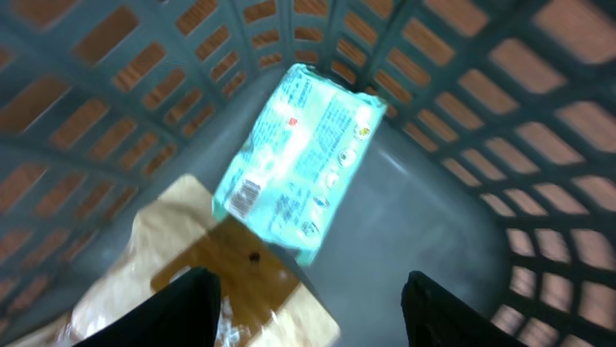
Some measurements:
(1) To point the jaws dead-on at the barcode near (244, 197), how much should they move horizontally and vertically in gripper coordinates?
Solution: 4 centimeters left, 3 centimeters down
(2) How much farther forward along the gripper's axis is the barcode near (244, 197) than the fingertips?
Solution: about 11 centimeters
